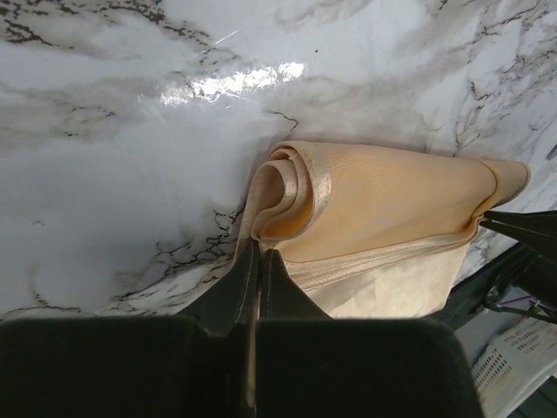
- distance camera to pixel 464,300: 44.4 cm
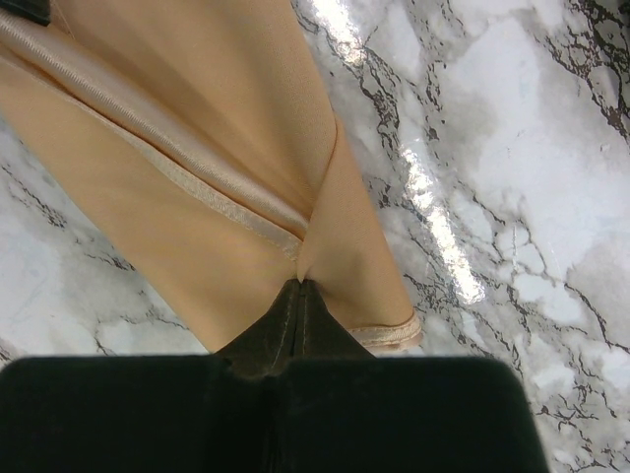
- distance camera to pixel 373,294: 14.0 cm
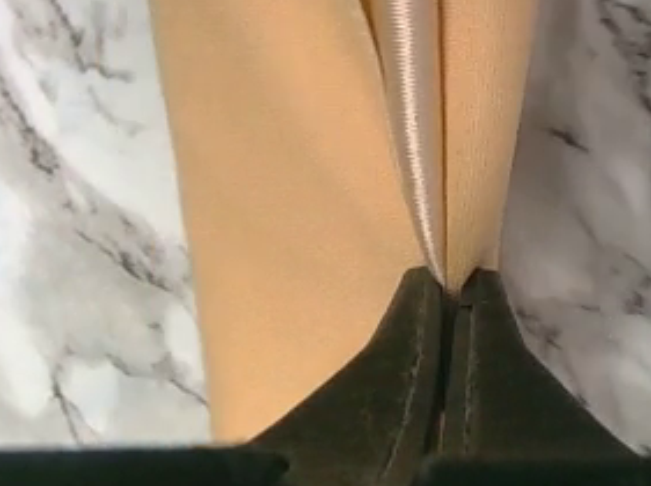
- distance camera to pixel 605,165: 16.1 cm
